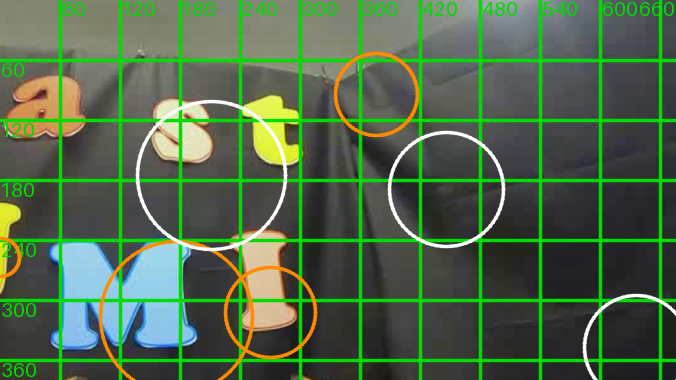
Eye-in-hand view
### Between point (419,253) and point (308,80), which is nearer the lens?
point (419,253)

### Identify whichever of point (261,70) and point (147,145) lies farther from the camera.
point (261,70)

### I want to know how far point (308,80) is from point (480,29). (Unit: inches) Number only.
25.3

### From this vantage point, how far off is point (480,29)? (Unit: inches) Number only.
37.8

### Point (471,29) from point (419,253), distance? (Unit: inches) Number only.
26.9

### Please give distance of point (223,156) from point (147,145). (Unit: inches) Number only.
8.2

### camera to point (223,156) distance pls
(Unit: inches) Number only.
42.1

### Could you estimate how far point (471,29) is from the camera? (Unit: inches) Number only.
38.7

